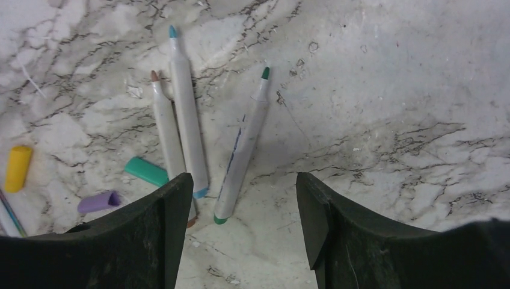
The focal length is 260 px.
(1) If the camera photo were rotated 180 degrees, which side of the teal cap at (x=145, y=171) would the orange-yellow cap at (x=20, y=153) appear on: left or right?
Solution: right
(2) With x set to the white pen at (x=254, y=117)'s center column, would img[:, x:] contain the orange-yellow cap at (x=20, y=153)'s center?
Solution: no
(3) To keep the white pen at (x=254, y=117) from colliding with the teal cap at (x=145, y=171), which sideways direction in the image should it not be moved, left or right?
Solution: left
